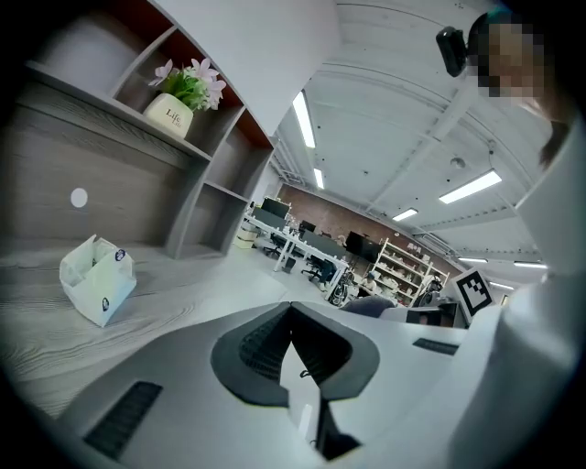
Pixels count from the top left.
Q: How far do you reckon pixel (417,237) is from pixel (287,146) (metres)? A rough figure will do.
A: Looks like 5.3 m.
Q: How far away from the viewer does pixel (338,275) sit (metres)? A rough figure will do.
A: It's roughly 2.3 m from the lens.
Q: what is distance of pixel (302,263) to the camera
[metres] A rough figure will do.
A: I'd estimate 4.3 m.
